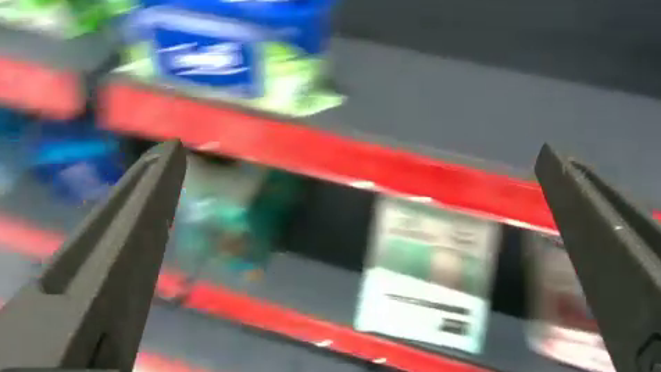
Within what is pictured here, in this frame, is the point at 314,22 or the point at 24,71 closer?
the point at 314,22

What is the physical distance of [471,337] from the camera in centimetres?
65.4

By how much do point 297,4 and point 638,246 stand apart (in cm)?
27.7

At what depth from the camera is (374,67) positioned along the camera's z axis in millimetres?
439

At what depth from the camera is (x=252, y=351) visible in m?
1.052

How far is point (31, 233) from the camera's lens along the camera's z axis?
813mm

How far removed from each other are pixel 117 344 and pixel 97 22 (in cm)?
47.0

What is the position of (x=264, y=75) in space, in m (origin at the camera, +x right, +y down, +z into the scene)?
(-0.052, -0.087, 0.354)

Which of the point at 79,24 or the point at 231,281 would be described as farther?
the point at 231,281

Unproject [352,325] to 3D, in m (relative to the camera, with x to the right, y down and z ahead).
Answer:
(0.033, 0.212, 0.688)

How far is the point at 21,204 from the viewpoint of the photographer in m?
0.850

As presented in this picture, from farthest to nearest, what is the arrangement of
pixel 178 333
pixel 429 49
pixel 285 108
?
pixel 178 333, pixel 429 49, pixel 285 108

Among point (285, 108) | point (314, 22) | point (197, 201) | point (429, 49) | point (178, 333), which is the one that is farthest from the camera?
point (178, 333)

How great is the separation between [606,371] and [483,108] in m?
0.481

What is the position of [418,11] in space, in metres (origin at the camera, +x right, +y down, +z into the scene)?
(0.101, -0.199, 0.509)

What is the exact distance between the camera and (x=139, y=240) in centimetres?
9.6

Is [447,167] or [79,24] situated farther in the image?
[79,24]

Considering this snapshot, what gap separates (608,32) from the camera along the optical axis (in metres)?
0.473

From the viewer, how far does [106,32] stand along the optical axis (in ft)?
1.496

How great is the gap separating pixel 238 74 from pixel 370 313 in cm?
43.4

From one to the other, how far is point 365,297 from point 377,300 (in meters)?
0.017

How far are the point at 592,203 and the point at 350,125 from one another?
292 millimetres

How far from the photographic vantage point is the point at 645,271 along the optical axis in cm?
8.3
